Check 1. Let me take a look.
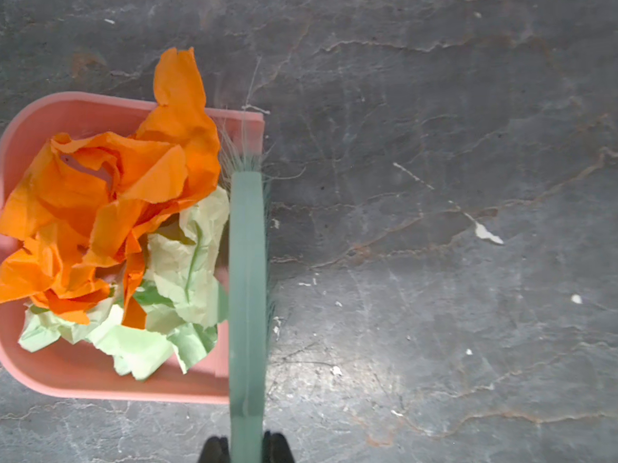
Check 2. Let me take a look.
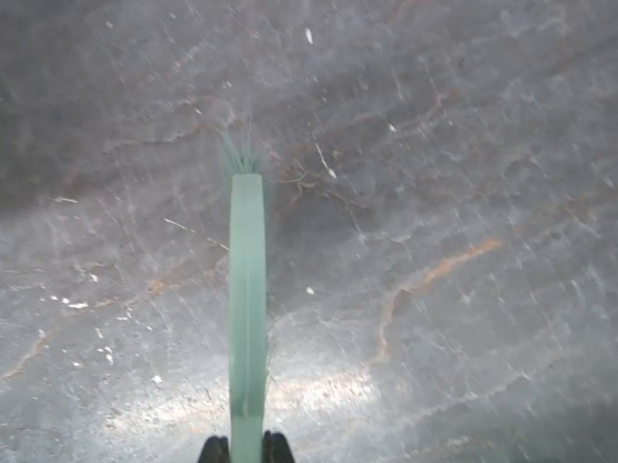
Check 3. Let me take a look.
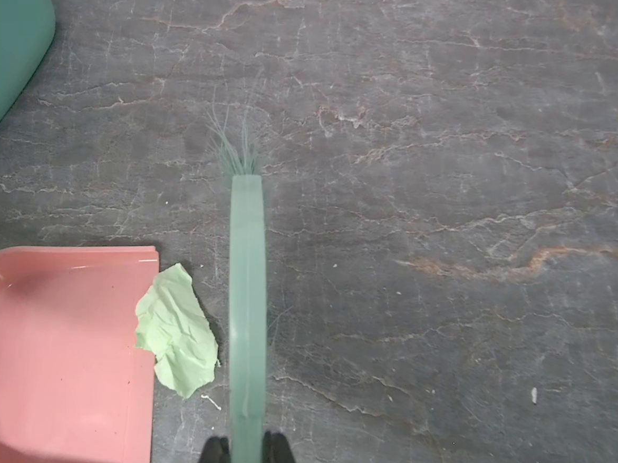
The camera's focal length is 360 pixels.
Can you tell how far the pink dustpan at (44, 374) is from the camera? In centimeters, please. 21 centimeters.
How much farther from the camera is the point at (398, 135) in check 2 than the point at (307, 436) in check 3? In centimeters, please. 4 centimeters.
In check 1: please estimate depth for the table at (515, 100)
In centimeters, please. 20 centimeters.
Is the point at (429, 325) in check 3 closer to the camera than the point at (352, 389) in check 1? No.
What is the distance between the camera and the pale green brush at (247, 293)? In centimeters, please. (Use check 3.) 9 centimeters.
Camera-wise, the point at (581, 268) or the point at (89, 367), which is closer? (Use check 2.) The point at (89, 367).
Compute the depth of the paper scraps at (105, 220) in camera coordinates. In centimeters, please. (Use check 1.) 13 centimeters.
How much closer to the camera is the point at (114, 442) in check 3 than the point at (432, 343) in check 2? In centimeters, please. 6 centimeters.
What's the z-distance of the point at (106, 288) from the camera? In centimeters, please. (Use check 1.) 14 centimeters.
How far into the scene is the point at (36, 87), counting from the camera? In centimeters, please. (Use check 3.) 29 centimeters.
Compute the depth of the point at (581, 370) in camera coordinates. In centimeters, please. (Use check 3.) 26 centimeters.
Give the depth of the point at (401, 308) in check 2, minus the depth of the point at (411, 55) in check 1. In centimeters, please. 6 centimeters.
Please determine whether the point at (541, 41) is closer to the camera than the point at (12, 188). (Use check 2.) No.
